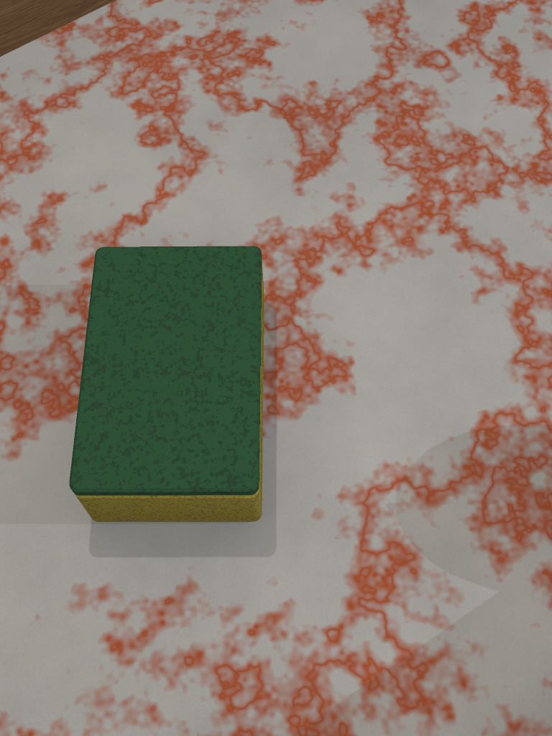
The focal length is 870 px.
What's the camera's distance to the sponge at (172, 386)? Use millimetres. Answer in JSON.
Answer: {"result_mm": 320}
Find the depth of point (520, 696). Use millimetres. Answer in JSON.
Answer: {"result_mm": 308}
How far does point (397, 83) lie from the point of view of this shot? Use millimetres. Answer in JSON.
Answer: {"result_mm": 435}
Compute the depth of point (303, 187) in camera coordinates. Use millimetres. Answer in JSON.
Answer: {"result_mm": 408}
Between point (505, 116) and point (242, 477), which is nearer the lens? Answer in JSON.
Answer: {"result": "point (242, 477)"}
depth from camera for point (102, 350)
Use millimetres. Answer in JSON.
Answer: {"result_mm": 327}
